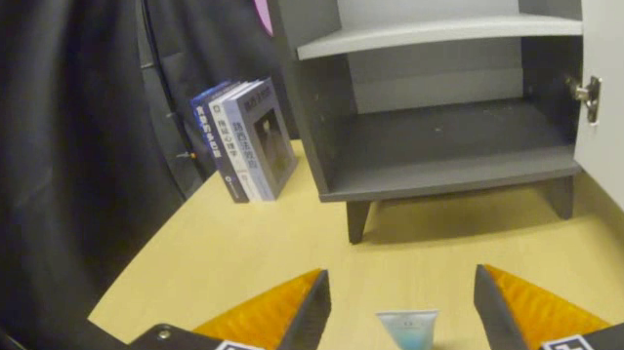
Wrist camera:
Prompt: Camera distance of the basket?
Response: Not in view

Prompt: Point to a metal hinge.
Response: (588, 97)

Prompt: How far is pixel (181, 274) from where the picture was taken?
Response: 20.6 inches

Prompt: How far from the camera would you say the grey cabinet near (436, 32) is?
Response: 10.6 inches

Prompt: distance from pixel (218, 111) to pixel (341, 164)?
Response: 10.5 inches

